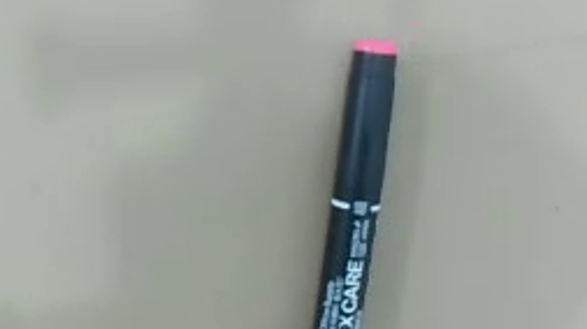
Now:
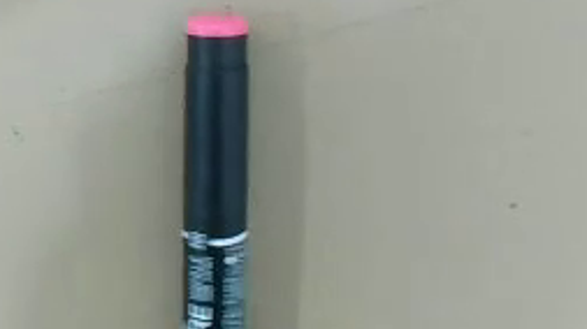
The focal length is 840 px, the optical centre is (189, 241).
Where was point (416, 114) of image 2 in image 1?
[491, 130]
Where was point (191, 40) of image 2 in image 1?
[357, 55]
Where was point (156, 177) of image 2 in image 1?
[304, 159]
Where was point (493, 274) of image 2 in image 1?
[538, 259]
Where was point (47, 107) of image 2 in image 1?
[230, 97]
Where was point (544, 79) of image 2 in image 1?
[580, 113]
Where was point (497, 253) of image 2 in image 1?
[542, 243]
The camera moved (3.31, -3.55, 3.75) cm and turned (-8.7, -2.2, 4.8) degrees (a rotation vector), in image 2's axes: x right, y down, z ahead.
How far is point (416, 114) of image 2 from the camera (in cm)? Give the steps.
Match in image 1: (491, 130)
Lens distortion: too large to triangulate
Depth by eye ≈ 12.7 cm
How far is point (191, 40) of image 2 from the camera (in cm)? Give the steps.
Match in image 1: (357, 55)
Lens distortion: small
Corrected for the turn = (357, 55) rotated by (8.7, 2.2, -4.8) degrees = (377, -103)
Disparity in x = 377 - 191 = 186 px
Pixels from centre = 377 - 189 = 188 px
Depth = (focal length · move right - pixels from centre · move ahead) / disparity = (840 · 3.31 - 188 · 3.75) / 186 = (2780.4 - 705) / 186 = 2075.4 / 186 = 11.2 cm
